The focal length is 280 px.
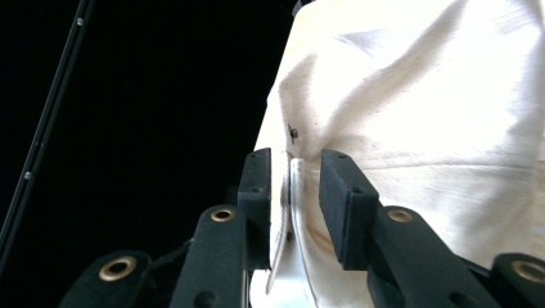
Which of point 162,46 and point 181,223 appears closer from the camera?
point 162,46

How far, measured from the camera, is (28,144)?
2.917 feet

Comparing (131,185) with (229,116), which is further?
(229,116)

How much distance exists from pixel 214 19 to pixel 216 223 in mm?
1270

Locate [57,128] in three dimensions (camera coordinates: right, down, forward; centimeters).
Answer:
(-71.4, -8.2, 92.1)

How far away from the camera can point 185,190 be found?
1.193 m

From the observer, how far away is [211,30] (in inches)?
46.14

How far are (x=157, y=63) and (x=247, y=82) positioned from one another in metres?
0.398

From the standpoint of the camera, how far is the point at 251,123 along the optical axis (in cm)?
132.9

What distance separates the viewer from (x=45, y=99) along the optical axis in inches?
35.29

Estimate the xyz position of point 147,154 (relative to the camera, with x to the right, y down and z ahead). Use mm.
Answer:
(-488, 4, 1089)

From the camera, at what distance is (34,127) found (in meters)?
0.890

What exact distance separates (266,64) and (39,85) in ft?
2.884

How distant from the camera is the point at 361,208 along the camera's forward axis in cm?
7.6

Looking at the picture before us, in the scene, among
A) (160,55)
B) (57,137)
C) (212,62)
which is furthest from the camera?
(212,62)

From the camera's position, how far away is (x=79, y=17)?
91.2 centimetres

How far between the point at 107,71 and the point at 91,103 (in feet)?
0.411
